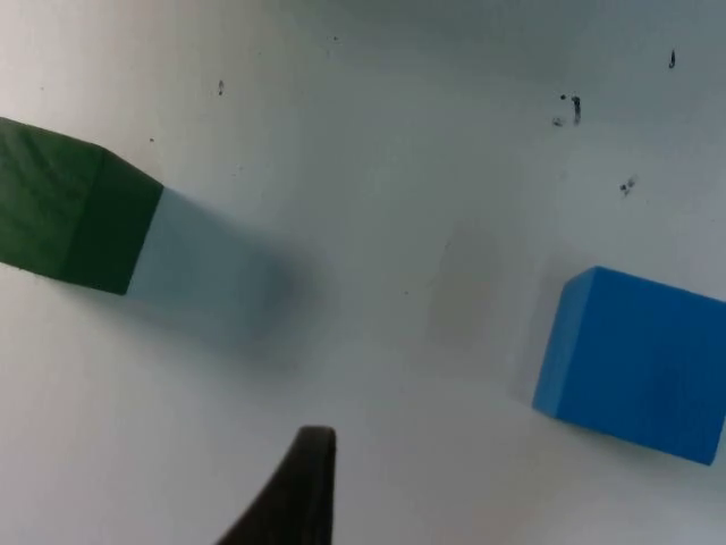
From the camera, how far is the blue cube at 635,361? (Unit: cm)
Answer:
21.9 centimetres
How far is the green cube at 67,217 away from the blue cube at 635,361? (Unit: cm)
Answer:
19.6 centimetres
The spot at 494,522 is how far from the camera? (Unit: cm)
Answer:
26.4 centimetres
Please verify whether the lens is less than 40 centimetres from the green cube at 67,217. (yes/no)
Answer:
yes
What's the depth to the spot at 523,329? (Unit: cm)
Answer:
27.2 centimetres
dist the spot at 698,387 to the spot at 553,169? (Unit: cm)
Answer:
10.5 centimetres
What is the direct line distance between the spot at 124,330 and the spot at 322,53? (Unit: cm)
Answer:
14.4 centimetres
